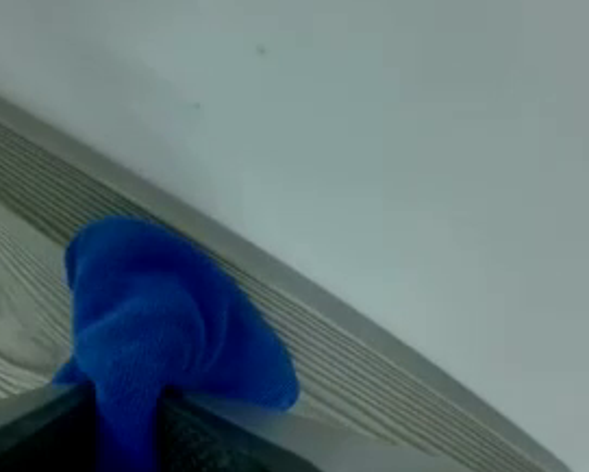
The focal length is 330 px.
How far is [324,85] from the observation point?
0.275 ft

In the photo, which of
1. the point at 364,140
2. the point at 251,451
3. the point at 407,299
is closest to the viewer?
the point at 251,451

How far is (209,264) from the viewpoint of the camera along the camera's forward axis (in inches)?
4.37

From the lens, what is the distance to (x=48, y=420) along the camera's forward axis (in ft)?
0.189

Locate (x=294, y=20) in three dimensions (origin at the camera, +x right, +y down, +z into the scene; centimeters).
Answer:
(0.4, -5.1, 7.5)

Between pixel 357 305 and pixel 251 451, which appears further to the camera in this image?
pixel 357 305

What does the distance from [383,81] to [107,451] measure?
128 millimetres

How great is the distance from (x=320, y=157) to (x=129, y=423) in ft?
0.313

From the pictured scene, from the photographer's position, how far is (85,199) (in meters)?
0.101

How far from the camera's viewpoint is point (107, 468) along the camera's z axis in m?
0.079

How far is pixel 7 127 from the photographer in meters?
0.085

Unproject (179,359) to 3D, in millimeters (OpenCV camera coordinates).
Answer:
(-33, 40, 96)

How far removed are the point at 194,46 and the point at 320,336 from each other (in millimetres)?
104

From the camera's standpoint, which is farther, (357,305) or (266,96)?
(357,305)

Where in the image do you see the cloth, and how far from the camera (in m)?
(172, 327), 0.097 m

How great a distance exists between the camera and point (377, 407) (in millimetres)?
135

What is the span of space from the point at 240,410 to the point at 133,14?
0.116 metres

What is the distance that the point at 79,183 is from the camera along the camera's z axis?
9.8 cm
